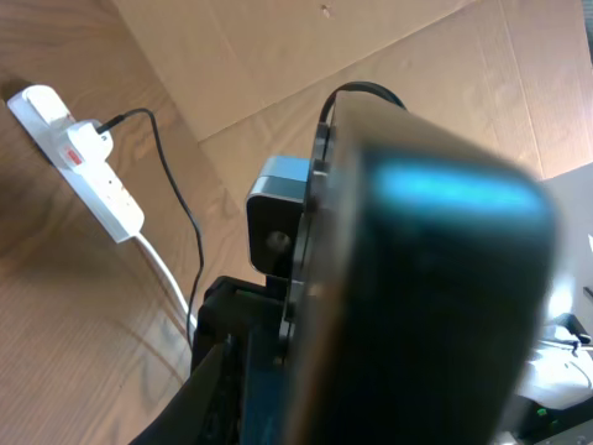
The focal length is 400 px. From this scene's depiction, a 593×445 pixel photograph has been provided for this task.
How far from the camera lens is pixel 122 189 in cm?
53.3

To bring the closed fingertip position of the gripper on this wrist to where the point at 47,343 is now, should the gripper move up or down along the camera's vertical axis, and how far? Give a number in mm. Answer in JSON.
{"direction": "down", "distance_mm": 80}

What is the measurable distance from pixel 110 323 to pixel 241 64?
1.941ft

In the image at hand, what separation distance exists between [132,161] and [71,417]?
1.289 feet

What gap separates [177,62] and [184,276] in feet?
1.56

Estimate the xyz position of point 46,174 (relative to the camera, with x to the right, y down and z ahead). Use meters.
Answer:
(-0.288, -0.055, 0.447)

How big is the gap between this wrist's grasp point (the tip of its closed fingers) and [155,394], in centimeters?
44.8

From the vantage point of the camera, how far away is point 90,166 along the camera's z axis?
475 millimetres

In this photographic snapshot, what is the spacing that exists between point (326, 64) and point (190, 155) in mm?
338

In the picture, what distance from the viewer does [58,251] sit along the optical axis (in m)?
0.42

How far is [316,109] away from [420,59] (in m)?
0.23

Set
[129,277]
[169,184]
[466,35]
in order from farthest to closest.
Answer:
1. [466,35]
2. [169,184]
3. [129,277]

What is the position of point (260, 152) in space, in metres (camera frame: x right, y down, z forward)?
(-0.085, -0.161, 0.926)

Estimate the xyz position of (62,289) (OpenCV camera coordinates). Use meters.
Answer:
(-0.245, 0.070, 0.408)

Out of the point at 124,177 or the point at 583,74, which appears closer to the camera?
the point at 124,177

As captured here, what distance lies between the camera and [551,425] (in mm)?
388

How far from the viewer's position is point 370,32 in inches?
30.83

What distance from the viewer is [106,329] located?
443mm

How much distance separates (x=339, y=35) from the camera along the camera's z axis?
789 millimetres

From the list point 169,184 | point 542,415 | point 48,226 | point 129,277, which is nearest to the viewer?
point 542,415

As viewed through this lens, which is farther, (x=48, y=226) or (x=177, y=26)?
(x=177, y=26)

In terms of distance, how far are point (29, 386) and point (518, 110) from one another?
926 mm

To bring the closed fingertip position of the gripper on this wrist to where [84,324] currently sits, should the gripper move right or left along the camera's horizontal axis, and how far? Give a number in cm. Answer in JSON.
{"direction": "left", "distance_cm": 22.1}

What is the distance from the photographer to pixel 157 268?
1.896 ft

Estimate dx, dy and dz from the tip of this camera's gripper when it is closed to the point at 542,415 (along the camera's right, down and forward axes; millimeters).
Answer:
(242, 152, 297)

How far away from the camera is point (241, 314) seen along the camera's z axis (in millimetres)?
163

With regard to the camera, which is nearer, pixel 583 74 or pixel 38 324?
pixel 38 324
